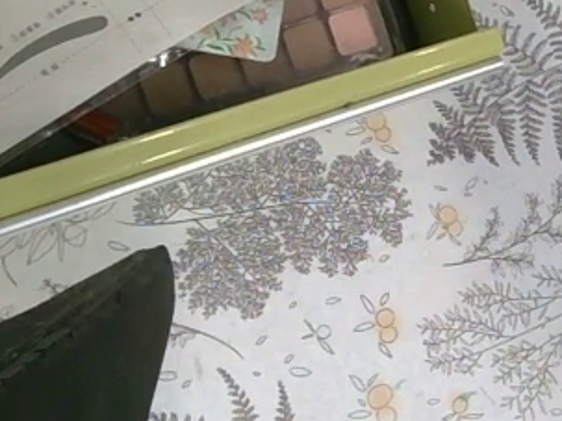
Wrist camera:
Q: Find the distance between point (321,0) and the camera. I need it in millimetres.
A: 345 mm
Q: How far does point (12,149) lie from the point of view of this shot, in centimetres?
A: 29.4 cm
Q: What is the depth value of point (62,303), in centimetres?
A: 11.8 cm
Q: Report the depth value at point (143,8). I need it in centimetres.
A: 30.9 cm
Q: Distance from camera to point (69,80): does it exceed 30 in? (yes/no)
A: No
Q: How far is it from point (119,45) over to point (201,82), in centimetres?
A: 4.4 cm
